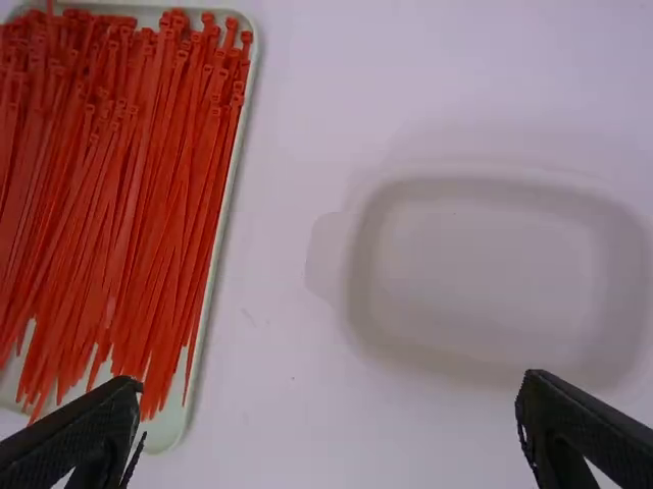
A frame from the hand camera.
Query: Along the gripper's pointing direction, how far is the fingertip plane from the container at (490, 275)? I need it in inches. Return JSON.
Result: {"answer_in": 7.0}
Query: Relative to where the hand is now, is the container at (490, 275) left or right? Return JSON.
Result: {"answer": "right"}
